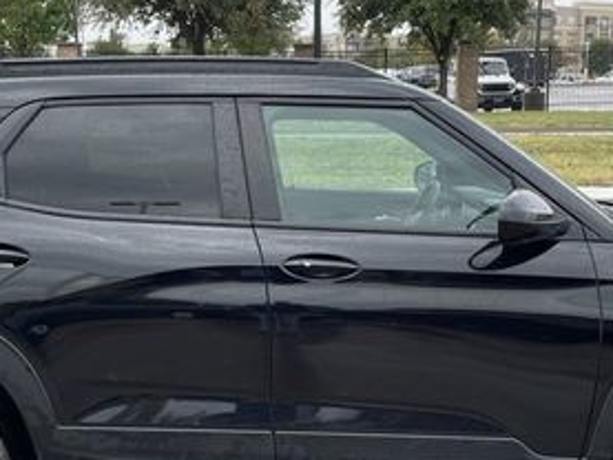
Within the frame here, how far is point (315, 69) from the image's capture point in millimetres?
4123

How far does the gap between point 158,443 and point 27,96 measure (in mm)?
1283

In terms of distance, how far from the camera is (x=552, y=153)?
16625mm

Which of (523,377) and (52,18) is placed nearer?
(523,377)

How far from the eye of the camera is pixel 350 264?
149 inches

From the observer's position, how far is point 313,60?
4.24m

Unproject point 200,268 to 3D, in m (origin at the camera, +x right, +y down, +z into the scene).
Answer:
(-0.35, 0.13, 3.78)

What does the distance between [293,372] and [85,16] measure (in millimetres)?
33756

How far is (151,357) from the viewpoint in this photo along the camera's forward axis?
3.80m

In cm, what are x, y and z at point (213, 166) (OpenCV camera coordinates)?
(-32, -21, 394)

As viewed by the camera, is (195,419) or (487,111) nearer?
(195,419)

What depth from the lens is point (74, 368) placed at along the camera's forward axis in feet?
12.5

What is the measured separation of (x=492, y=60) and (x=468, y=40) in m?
2.81

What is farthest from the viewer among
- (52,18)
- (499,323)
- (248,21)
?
(52,18)

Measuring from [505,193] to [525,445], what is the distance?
0.86 metres

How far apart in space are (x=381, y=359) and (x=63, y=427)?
111 centimetres

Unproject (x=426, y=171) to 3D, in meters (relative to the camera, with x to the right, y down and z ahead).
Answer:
(0.42, -0.20, 4.02)

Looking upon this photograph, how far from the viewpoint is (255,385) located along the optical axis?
3813 millimetres

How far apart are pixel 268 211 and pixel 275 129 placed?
314 mm

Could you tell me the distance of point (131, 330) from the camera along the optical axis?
3.79 m

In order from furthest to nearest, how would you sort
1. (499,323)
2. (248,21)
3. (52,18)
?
1. (52,18)
2. (248,21)
3. (499,323)

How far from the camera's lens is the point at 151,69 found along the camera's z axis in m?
4.14

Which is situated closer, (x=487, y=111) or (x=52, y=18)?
(x=487, y=111)
